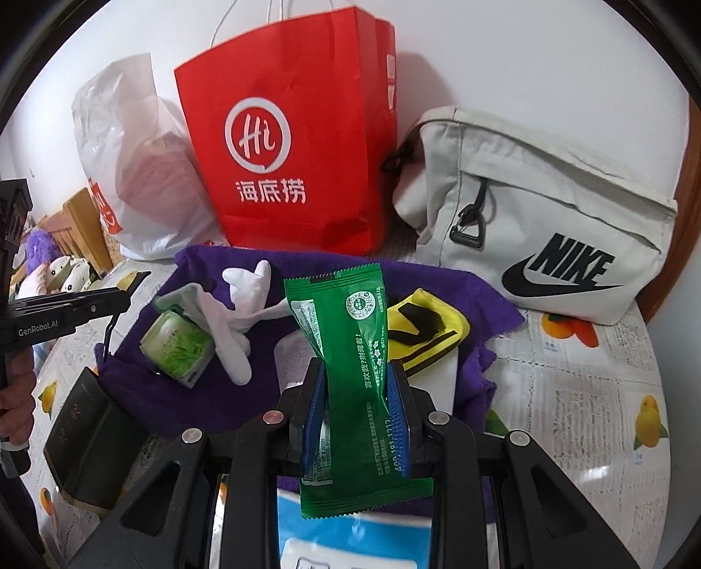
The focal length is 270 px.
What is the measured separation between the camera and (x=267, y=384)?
0.21 meters

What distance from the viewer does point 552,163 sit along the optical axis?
0.545 ft

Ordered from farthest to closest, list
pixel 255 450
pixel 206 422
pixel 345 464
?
pixel 206 422 → pixel 345 464 → pixel 255 450

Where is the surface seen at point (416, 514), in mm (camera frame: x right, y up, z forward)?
(29, -106, 98)

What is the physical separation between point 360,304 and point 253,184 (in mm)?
220

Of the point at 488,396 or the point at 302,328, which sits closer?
the point at 302,328

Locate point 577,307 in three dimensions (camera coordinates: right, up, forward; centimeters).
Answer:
(23.2, -1.0, 21.4)

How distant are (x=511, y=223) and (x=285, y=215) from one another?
0.761ft

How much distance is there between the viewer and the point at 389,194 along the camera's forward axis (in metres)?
0.29

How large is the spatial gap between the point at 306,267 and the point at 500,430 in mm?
236

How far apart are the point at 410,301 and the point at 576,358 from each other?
0.19 metres

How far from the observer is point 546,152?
16.2 centimetres

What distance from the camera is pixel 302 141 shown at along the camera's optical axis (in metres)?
0.22

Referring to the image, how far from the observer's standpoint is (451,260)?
0.25 meters

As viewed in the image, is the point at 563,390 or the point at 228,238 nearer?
the point at 563,390

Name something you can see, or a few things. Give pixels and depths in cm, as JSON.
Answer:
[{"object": "green packet", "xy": [346, 350], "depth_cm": 12.6}, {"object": "purple towel", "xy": [184, 394], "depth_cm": 19.9}]

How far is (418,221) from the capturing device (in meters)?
0.27

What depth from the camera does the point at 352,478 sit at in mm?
94
